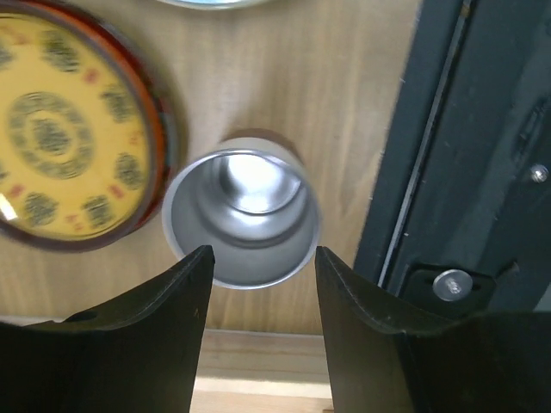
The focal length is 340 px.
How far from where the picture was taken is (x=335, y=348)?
9.6cm

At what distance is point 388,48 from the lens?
8.13 inches

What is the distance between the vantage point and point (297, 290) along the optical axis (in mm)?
285

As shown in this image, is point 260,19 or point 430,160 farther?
point 430,160

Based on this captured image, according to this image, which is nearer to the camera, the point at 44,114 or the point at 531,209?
the point at 44,114

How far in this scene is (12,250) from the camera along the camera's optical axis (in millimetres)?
280

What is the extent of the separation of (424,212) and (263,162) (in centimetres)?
12.5

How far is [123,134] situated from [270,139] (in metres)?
0.09

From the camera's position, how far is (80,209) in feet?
0.76

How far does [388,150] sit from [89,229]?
21.5 centimetres

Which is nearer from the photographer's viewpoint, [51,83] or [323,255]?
[323,255]

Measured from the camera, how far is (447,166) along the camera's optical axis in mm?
235

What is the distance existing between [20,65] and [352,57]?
7.83 inches

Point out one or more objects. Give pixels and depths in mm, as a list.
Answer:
- red-and-yellow patterned plate (61, 129): 211 mm
- steel cup (241, 211): 251 mm

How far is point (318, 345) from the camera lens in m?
0.29

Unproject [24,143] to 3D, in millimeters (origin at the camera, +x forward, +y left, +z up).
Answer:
(216, 164, 44)

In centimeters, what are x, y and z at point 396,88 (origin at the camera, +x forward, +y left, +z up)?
(21.6, -7.6, 7.9)

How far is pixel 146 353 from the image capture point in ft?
0.24
